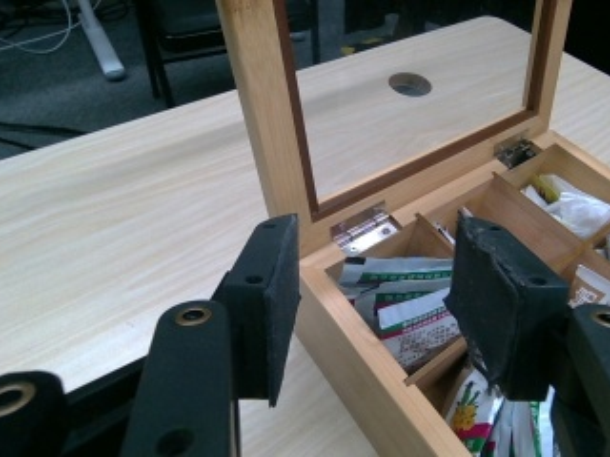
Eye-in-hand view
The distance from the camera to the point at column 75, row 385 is 25 cm.
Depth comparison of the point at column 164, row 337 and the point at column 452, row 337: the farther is the point at column 452, row 337.
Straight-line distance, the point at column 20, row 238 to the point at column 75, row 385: 13 cm.
